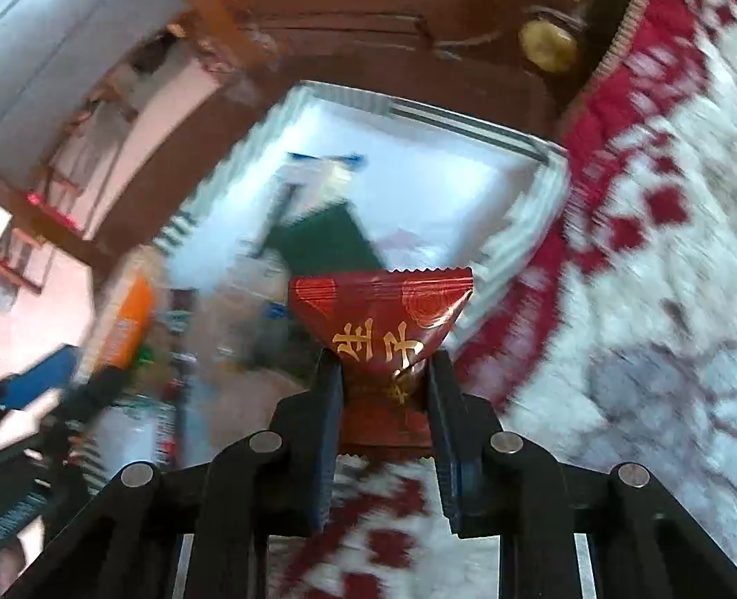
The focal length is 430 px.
the red packet camera range: 106 mm
distance from the surface at (435, 298) to the surface at (422, 111): 177 mm
